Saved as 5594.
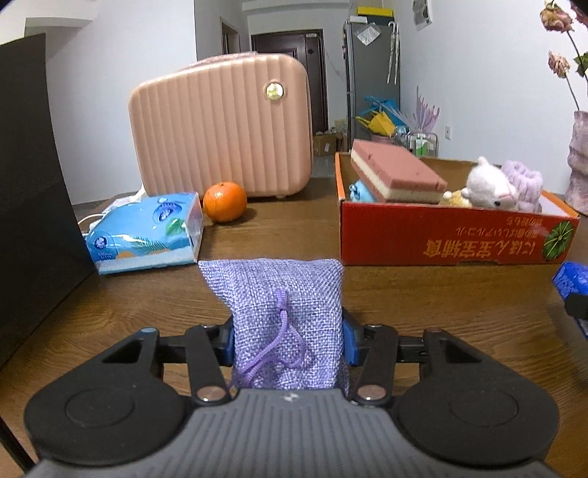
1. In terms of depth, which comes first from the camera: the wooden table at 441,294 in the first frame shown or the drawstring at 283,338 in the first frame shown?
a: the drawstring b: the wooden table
a
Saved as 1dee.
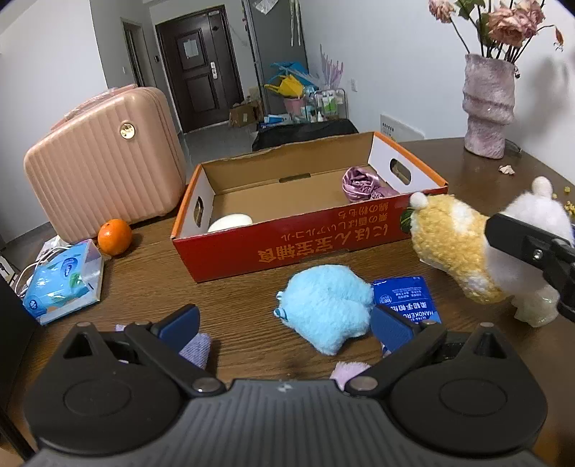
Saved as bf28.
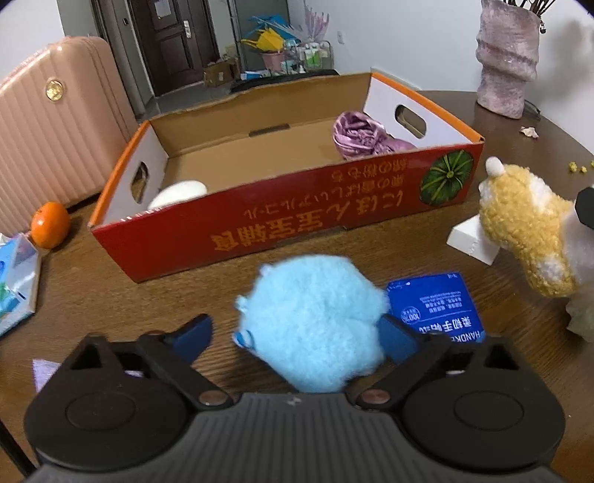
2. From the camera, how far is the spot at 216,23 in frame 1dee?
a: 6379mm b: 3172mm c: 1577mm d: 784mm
b
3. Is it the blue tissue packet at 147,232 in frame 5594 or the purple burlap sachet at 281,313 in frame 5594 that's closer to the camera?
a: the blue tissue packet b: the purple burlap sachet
b
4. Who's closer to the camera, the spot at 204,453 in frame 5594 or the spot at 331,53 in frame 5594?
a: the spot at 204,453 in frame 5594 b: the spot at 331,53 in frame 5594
a
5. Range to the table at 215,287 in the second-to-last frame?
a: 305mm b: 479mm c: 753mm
a
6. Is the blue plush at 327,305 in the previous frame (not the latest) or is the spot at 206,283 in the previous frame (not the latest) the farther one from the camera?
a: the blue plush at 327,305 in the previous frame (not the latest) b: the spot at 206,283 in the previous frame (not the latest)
b
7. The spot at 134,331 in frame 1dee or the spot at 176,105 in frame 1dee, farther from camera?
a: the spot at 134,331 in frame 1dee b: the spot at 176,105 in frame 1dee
b
